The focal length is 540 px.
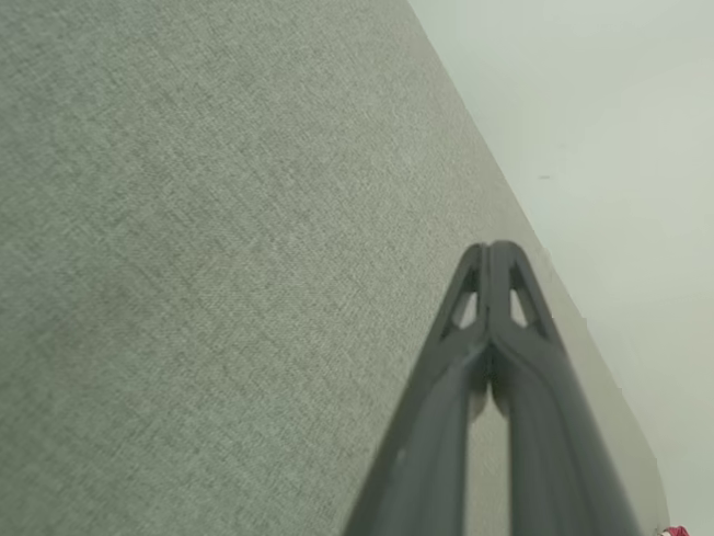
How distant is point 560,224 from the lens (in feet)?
2.173

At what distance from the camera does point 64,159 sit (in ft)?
0.574

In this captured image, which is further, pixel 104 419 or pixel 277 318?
pixel 277 318

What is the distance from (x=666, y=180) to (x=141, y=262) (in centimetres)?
60.8

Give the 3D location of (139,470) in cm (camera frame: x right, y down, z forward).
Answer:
(-6.1, 5.8, 17.0)

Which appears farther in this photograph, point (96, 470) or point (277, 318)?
point (277, 318)

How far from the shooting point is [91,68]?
190 mm

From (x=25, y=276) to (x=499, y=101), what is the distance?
0.540m

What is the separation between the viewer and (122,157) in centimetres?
19.0

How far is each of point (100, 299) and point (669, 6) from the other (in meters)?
0.578

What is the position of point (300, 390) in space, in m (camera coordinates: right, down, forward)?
(-0.021, 0.048, 0.221)

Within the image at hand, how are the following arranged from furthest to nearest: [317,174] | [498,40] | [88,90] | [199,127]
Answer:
[498,40], [317,174], [199,127], [88,90]

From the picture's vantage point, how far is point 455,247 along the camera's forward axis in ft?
1.209

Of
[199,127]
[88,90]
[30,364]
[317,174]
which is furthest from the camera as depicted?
[317,174]

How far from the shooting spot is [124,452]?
0.551ft

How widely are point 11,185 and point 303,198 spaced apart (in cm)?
11.6

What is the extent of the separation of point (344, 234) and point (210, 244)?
0.262 feet

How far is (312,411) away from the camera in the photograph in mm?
222

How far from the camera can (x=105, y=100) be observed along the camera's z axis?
0.627ft

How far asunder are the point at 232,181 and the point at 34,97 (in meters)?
0.070

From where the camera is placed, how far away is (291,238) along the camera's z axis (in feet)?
0.789

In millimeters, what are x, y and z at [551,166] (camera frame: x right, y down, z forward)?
(239, -127, 621)

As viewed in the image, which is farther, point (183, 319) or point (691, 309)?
point (691, 309)
